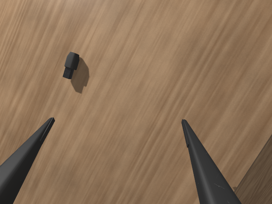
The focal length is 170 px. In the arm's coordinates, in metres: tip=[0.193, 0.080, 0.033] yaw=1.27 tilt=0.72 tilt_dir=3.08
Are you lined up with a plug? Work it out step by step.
Plug: at (71, 65)
Where the gripper would land if lowered vertically: (131, 115)
Offset right in the picture ≈ -0.067 m
Offset up in the picture ≈ 0.055 m
Picture right, in the arm's axes = (cos(yaw), sin(yaw)) = (cos(1.27), sin(1.27)) = (0.296, 0.955)
Picture up, in the arm's axes = (-sin(yaw), cos(yaw)) = (-0.955, 0.296)
Move = offset right · picture right + offset up · picture up = -0.067 · (0.296, 0.955) + 0.055 · (-0.955, 0.296) = (-0.072, -0.048) m
New position = tip + move = (0.193, 0.080) + (-0.072, -0.048) = (0.121, 0.032) m
Distance to move = √((-0.072)² + (-0.048)²) = 0.087 m
Lined up (within 0.02 m)? 0.087 ≥ 0.02, so no
